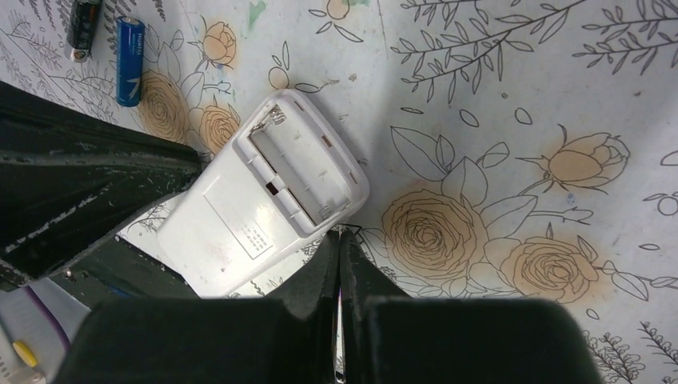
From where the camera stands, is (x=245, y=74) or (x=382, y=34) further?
(x=245, y=74)

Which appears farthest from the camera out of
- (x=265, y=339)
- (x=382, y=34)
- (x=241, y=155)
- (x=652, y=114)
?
(x=241, y=155)

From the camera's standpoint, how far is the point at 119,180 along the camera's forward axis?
144 mm

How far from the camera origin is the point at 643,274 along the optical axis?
0.342 feet

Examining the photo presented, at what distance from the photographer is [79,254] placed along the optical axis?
0.148 meters

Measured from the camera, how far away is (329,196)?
0.450 feet

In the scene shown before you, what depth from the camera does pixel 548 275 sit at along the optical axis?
11.8 centimetres

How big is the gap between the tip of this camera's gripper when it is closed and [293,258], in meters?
0.037

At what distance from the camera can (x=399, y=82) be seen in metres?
0.116

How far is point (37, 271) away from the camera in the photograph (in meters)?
0.138

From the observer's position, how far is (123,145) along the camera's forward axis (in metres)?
0.141

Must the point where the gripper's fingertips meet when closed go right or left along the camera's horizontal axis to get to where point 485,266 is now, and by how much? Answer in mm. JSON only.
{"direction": "right", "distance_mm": 54}

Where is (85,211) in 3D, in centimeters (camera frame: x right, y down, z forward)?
(-10.7, 0.7, 14.3)

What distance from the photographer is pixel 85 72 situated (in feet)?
0.638

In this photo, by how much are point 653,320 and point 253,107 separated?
0.162 m

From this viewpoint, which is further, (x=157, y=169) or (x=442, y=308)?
(x=157, y=169)

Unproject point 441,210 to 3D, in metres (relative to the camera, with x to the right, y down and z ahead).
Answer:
(0.037, 0.005, 0.127)

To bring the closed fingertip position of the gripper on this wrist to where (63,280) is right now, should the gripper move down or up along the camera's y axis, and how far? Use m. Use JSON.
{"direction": "down", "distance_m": 0.064}

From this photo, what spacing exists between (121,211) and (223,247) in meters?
0.048

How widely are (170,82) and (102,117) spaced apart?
0.234 ft

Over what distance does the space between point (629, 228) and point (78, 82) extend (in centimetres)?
27.2

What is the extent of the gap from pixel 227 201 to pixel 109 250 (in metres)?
0.183

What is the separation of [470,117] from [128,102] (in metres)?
0.165

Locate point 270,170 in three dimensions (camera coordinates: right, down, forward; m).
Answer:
(-0.028, -0.010, 0.137)

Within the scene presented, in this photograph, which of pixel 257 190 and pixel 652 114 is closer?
pixel 652 114

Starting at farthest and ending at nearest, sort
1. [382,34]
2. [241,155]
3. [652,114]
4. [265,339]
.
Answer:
[241,155] > [382,34] > [652,114] > [265,339]

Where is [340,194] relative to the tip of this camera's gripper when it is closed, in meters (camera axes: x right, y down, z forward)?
(0.000, -0.019, -0.015)
